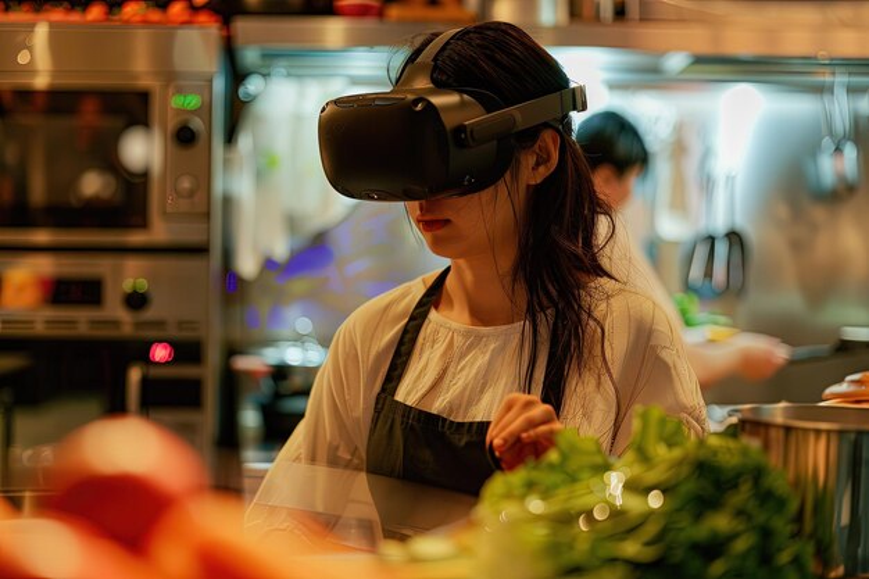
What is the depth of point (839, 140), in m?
3.633
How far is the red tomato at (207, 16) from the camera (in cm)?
304.9
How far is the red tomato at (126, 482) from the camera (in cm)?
50.8
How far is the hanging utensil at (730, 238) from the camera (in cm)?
362.7
